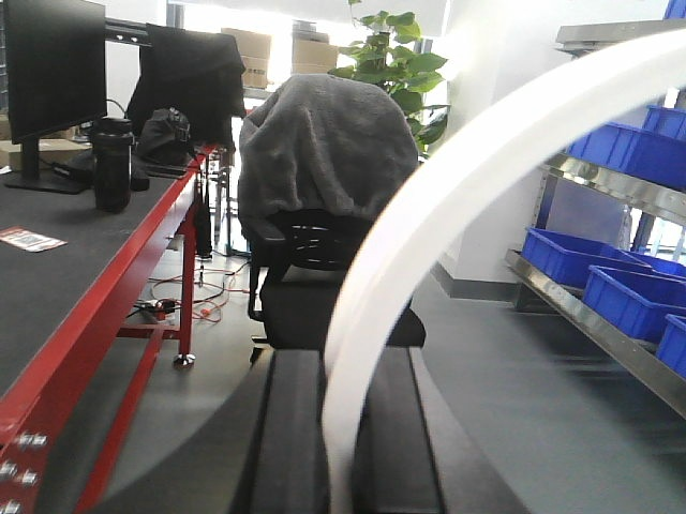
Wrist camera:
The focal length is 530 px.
Check the length of the dark cylindrical flask. 21.0 centimetres
Looking at this photo, is the slim white curved PVC pipe or the dark cylindrical flask farther from where the picture was taken? the dark cylindrical flask
how far away is the black flat monitor from the camera in this shot 123.6 centimetres
